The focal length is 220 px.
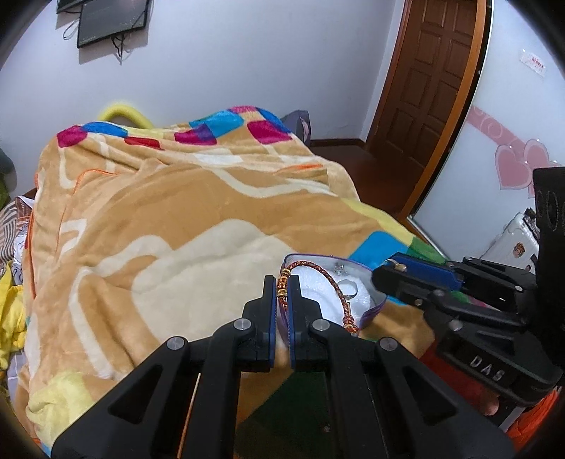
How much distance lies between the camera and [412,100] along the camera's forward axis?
1339mm

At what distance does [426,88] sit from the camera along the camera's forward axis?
1181mm

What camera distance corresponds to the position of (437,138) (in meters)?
1.280

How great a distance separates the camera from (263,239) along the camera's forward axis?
0.246 metres

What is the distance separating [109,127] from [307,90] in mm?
1362

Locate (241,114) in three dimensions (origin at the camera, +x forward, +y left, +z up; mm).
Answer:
(594, 127, 348)

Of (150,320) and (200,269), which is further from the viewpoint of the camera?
(200,269)

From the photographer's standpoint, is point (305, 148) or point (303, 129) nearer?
point (305, 148)

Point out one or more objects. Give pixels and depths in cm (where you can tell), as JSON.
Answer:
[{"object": "blanket", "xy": [159, 212], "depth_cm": 22.0}, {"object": "white-lined jewelry box", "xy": [367, 311], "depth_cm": 15.6}, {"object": "red braided bracelet", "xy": [332, 282]}]

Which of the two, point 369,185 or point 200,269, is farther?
point 369,185

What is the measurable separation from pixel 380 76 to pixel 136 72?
1.921 m

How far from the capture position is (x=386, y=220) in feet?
1.018

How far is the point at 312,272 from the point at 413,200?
1139 millimetres

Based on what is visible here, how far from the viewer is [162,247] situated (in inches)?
8.02

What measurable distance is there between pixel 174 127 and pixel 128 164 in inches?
11.90

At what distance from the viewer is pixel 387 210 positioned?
1.327 m

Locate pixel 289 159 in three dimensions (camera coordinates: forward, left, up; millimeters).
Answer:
(528, -15, 171)

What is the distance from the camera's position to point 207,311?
174mm
